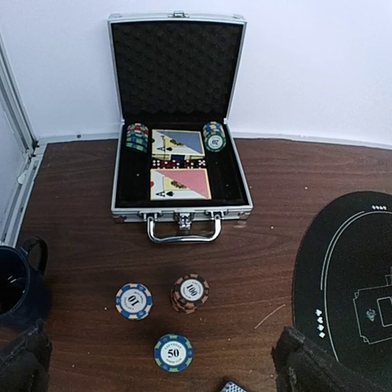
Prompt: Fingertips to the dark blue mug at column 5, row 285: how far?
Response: 0.318 m

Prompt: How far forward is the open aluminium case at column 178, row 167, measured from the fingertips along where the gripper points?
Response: 0.370 m

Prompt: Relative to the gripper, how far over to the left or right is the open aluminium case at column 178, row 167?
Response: Right by 0.027 m

